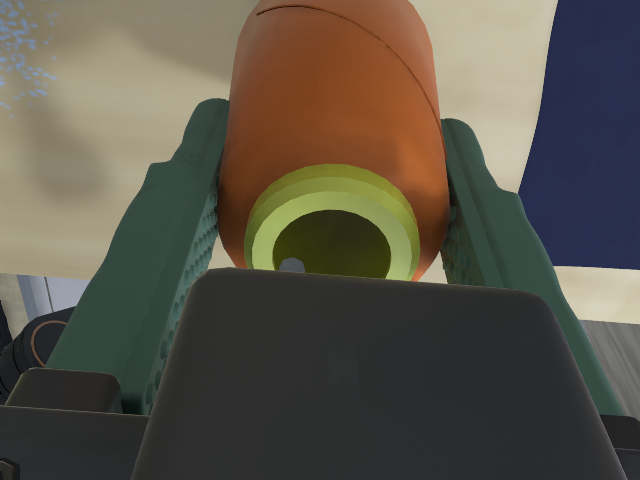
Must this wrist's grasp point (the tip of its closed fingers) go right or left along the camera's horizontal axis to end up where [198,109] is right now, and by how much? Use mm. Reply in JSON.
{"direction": "left", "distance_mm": 34}

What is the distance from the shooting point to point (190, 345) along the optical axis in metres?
0.044

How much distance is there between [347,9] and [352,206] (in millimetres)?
72

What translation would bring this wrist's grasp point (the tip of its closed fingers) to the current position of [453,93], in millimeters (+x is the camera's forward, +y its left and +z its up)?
(99, -55, 36)

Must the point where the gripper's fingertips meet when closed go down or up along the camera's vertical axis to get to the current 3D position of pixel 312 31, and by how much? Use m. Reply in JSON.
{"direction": "up", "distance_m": 0.023}

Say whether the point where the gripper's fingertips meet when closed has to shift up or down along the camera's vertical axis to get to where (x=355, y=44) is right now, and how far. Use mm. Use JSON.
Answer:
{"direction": "up", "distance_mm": 18}

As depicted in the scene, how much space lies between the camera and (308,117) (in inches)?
4.62

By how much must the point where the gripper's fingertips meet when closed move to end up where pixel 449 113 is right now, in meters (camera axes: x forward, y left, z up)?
(0.105, -0.055, 0.028)

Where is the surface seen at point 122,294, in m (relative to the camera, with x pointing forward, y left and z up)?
(0.093, 0.031, -0.008)

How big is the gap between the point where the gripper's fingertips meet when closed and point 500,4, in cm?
12.3

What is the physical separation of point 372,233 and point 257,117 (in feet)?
0.148

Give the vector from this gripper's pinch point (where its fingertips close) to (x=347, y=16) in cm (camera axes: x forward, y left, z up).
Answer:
(-1.0, -0.4, 2.9)

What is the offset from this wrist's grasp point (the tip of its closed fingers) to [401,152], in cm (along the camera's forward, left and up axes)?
(-4.9, -1.2, -1.1)

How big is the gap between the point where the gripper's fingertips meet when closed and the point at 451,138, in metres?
0.033

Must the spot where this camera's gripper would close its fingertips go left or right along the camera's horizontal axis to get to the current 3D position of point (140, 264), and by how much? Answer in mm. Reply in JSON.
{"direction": "left", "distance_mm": 33}

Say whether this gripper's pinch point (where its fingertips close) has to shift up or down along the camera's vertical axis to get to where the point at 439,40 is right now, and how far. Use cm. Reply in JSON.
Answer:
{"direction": "up", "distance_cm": 5.5}

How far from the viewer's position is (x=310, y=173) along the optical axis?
0.114 meters

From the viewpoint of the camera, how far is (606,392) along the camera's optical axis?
3.38 inches

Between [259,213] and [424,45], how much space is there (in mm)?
90

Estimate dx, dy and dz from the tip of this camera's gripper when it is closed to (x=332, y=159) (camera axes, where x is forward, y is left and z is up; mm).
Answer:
(-50, 1, -13)
